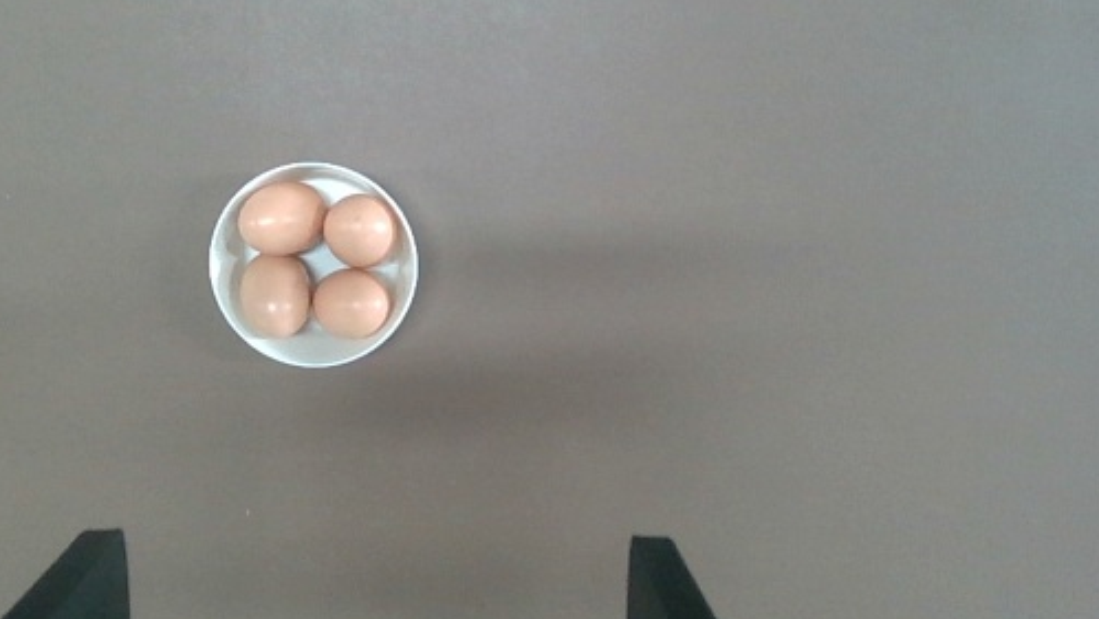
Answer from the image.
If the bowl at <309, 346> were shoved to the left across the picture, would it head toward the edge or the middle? the edge
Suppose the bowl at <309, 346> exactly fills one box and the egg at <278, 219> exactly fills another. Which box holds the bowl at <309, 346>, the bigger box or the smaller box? the bigger box
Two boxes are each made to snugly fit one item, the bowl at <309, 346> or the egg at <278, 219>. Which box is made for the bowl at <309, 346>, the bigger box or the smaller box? the bigger box
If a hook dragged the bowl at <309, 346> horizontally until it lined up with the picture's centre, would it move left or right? right
